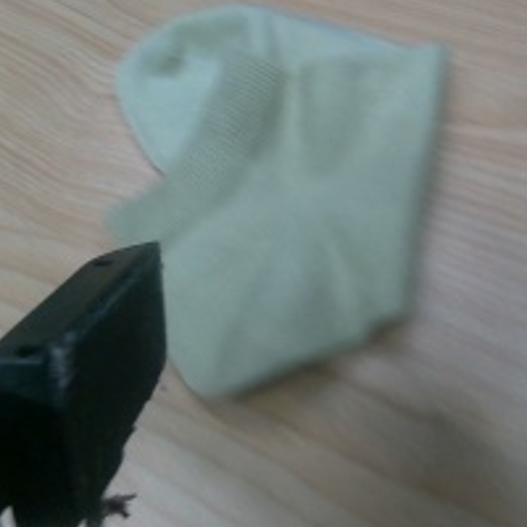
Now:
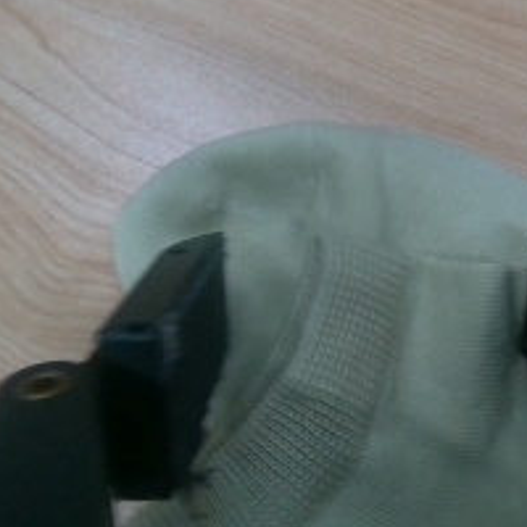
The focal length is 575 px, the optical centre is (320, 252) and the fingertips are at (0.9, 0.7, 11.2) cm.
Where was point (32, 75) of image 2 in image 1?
[80, 1]
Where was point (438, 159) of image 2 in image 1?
[311, 24]
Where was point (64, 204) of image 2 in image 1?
[94, 67]
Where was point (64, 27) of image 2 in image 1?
out of view
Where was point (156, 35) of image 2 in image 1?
out of view
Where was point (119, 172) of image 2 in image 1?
[125, 48]
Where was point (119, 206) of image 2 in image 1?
[123, 64]
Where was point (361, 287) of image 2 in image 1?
[247, 80]
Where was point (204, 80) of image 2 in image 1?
out of view
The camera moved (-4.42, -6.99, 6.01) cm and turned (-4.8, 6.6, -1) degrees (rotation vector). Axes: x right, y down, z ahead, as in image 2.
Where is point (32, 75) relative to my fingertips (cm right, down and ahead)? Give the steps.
In image 1: (80, 1)
Lens distortion: small
Corrected for the turn = (80, 1) rotated by (4.8, -6.6, 1) degrees = (-9, -81)
Parallax in y = -81 - 75 = -156 px
Pixels from centre = -81 - 252 = -333 px
Depth = (focal length · move down - pixels from centre · move ahead) / parallax = (575 · (-6.99) - (-333) · 6.01) / (-156) = (-4019.25 - (-2001.33)) / (-156) = -2017.92 / (-156) = 12.9 cm
Right of the camera = (x - centre x) · depth / focal length = (32 - 320) · 12.9 / 575 = -6.5 cm
Down from the camera = (y - centre y) · depth / focal length = (75 - 252) · 12.9 / 575 = -4.0 cm
Offset = (right, down, depth) - fingertips = (-6.5, -4.0, 12.9) - (0.9, 0.7, 11.2) = (-7.4, -4.7, 1.7) cm
Is that point where the fingertips would close? no
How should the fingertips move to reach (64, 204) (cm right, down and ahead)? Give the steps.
In image 1: (94, 67)
Lens distortion: small
Corrected for the turn = (94, 67) rotated by (4.8, -6.6, 1) degrees = (8, -5)
Parallax in y = -5 - 204 = -209 px
Pixels from centre = -5 - 252 = -257 px
Depth = (focal length · move down - pixels from centre · move ahead) / parallax = (575 · (-6.99) - (-257) · 6.01) / (-209) = (-4019.25 - (-1544.57)) / (-209) = -2474.68 / (-209) = 11.8 cm
Right of the camera = (x - centre x) · depth / focal length = (64 - 320) · 11.8 / 575 = -5.3 cm
Down from the camera = (y - centre y) · depth / focal length = (204 - 252) · 11.8 / 575 = -1.0 cm
Offset = (right, down, depth) - fingertips = (-5.3, -1.0, 11.8) - (0.9, 0.7, 11.2) = (-6.2, -1.7, 0.6) cm
Is that point where the fingertips would close? no
